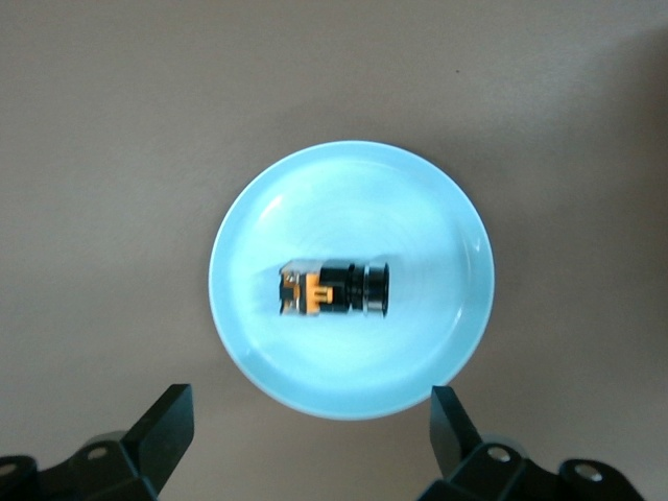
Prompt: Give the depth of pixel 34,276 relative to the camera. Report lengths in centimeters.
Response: 27.7 cm

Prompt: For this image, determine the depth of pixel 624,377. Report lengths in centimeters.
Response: 30.0 cm

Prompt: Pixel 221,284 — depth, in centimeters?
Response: 26.8 cm

